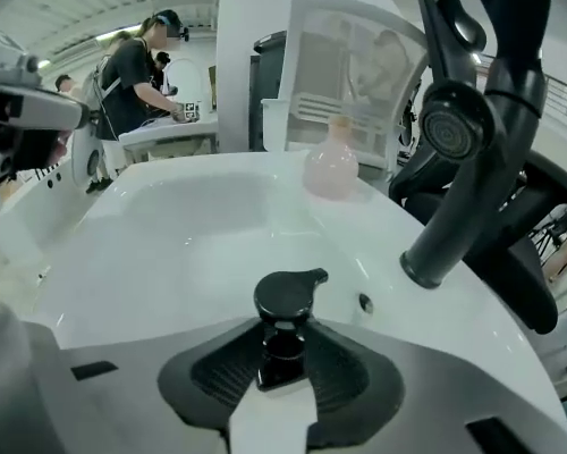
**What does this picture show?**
A gripper is holding a small black object over a white sink, with a black faucet and a pinkish bottle on the rim and people working in the background.

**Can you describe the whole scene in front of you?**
In front of you is a glossy white basin with a black faucet on the right and a round, pinkish bottle standing on its far rim. Your gripper's black fingers are around a small black object at the bottom of the view. Behind the basin are a white mesh-backed chair and a bright room where a person in a dark shirt and cap stands at a white table.

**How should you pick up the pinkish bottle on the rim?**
Gently, around its narrow neck.

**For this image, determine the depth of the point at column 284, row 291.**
10.6 centimetres or so.

